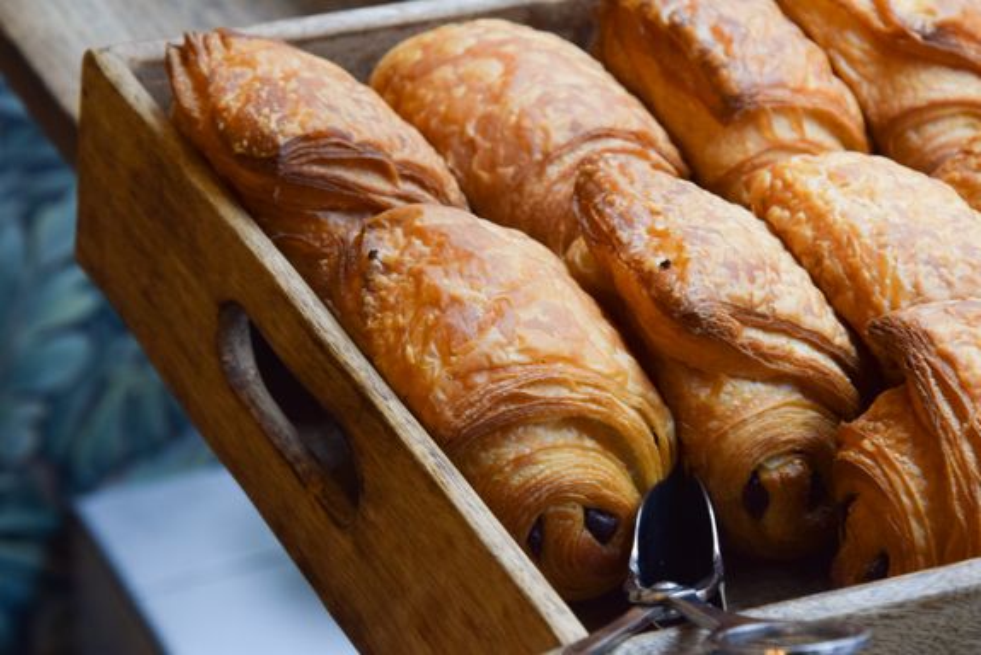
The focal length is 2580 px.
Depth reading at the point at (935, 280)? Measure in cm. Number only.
73.8
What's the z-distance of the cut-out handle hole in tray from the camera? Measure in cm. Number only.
81.7
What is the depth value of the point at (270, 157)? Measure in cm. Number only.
77.8
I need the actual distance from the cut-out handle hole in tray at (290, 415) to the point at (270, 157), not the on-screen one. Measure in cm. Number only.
8.8
